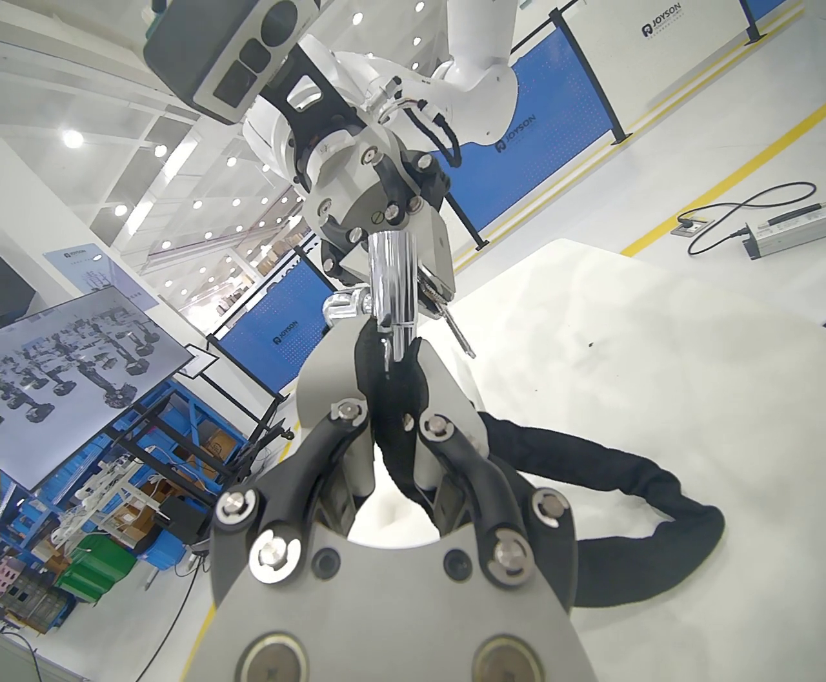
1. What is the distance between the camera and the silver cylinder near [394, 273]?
Approx. 4.5 in
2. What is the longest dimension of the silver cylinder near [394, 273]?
Approx. 1.9 in
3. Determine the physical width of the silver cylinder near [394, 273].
Approx. 0.7 in
